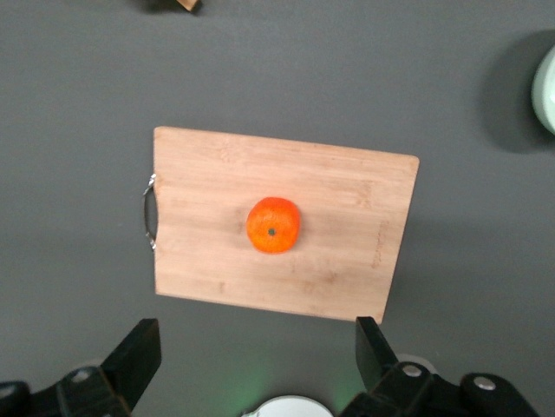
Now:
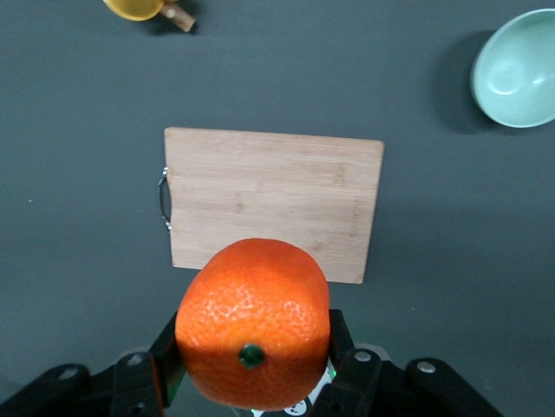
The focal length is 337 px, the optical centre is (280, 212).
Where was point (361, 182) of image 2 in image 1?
[389, 205]
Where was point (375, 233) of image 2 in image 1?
[401, 265]
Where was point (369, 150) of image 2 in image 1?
[402, 167]
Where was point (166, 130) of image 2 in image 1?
[156, 130]
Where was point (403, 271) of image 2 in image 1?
[430, 311]
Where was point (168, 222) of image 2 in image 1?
[153, 241]
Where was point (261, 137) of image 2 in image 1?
[272, 144]
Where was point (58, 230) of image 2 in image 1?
[18, 243]
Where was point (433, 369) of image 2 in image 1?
on the gripper
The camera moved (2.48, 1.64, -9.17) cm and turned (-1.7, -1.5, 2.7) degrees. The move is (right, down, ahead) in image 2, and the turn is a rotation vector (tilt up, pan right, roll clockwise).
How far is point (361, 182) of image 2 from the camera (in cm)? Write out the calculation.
In image 1: (389, 205)
Lens distortion: small
Corrected for the turn = (389, 205) rotated by (1.7, 1.5, -2.7) degrees = (398, 189)
Parallax in x = 398 - 361 = 37 px
Pixels from centre = 398 - 280 = 118 px
Depth = (focal length · move right - pixels from centre · move ahead) / parallax = (337 · 2.48 - 118 · (-9.17)) / 37 = (835.76 - (-1082.06)) / 37 = 1917.82 / 37 = 51.8 cm
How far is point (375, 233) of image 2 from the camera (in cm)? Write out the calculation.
In image 1: (401, 265)
Lens distortion: small
Corrected for the turn = (401, 265) rotated by (1.7, 1.5, -2.7) degrees = (413, 249)
Parallax in x = 413 - 375 = 38 px
Pixels from centre = 413 - 280 = 133 px
Depth = (focal length · move right - pixels from centre · move ahead) / parallax = (337 · 2.48 - 133 · (-9.17)) / 38 = (835.76 - (-1219.61)) / 38 = 2055.37 / 38 = 54.1 cm
